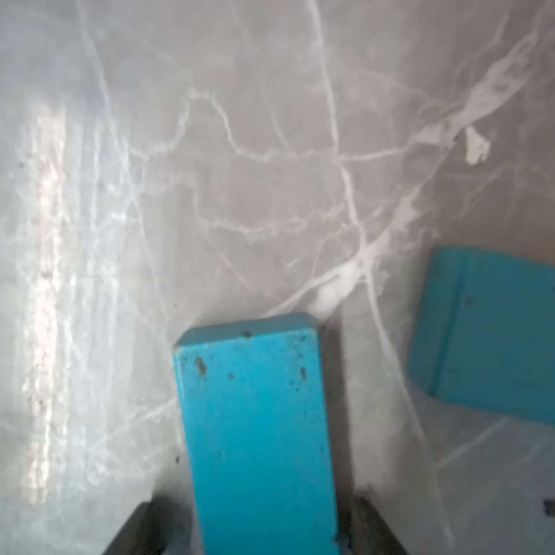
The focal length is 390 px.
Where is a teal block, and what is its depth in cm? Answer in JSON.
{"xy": [247, 367], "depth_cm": 7.8}
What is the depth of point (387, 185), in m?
0.09
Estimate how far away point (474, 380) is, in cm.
7.9
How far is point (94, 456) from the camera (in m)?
0.10
